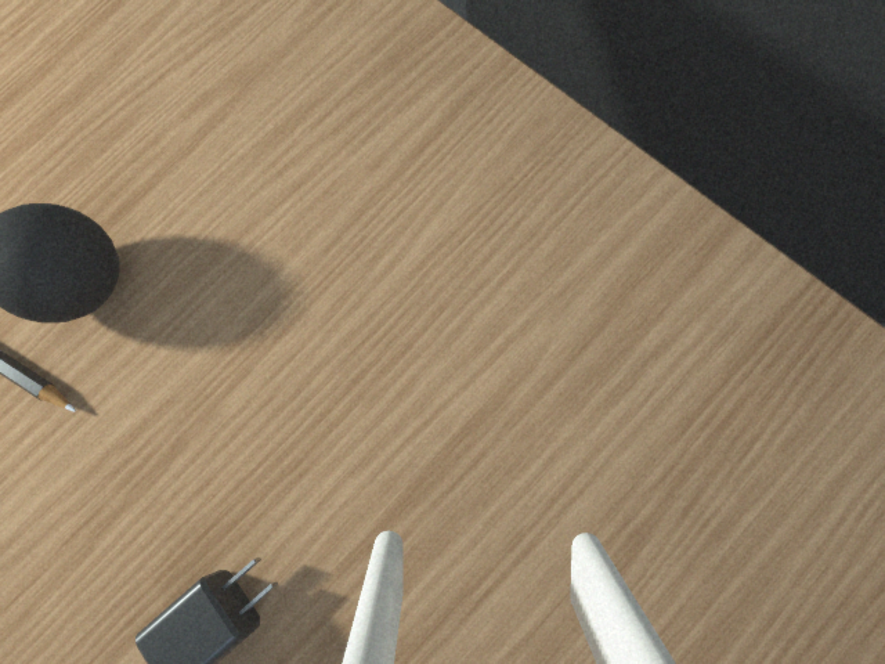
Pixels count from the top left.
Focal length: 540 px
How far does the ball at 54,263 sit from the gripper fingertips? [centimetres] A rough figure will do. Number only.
23
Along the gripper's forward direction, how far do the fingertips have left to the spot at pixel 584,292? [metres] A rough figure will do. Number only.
0.15
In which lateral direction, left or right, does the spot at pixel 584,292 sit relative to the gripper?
right
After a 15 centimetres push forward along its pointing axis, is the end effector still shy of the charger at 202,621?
no
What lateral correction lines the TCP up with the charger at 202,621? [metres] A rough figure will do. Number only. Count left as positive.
0.11
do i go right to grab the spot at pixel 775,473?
yes
